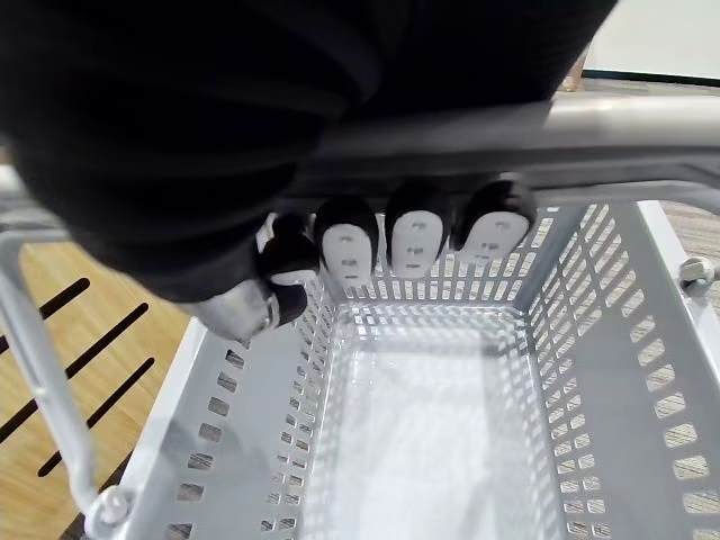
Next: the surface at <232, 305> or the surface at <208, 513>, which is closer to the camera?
surface at <232, 305>

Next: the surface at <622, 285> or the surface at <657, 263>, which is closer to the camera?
surface at <657, 263>

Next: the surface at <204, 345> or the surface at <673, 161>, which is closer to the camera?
surface at <673, 161>

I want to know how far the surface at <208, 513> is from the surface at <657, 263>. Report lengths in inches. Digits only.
10.2

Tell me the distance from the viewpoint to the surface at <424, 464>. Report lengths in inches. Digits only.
12.3

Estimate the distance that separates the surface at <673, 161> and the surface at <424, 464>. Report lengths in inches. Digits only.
12.1

